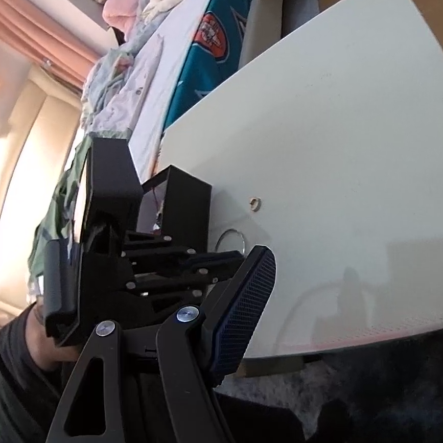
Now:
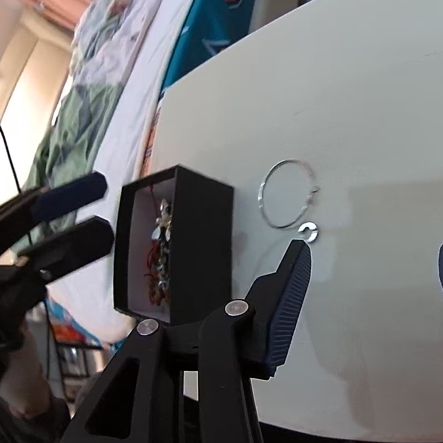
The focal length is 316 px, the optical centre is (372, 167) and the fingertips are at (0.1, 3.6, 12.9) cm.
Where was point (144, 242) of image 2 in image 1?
[148, 231]
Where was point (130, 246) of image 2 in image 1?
[135, 236]
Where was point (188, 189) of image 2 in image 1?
[178, 186]
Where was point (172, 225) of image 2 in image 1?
[163, 214]
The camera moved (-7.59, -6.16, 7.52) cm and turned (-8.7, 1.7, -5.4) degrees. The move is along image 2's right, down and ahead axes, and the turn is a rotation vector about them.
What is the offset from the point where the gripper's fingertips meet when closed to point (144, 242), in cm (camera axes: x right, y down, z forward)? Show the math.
In image 1: (148, 231)
Lens distortion: large, but it has little effect on this depth
Without the rotation = (148, 231) rotated by (8.7, -1.7, 5.4) degrees = (134, 161)
Parallax in y = 161 − 242 = -81 px
Pixels from centre = 161 − 167 = -6 px
Depth = (focal length × move down − pixels from centre × move ahead) ÷ parallax = (316 × (-6.16) − (-6) × 7.52) ÷ (-81) = (-1946.56 − (-45.12)) ÷ (-81) = -1901.44 ÷ (-81) = 23.5 cm
Right of the camera ≈ -21.5 cm
Down from the camera ≈ 7.1 cm
Offset = (right, down, depth) − fingertips = (-21.5, 7.1, 23.5) − (0.1, 3.6, 12.9) = (-21.6, 3.5, 10.6) cm
Is that point where the fingertips would close? no
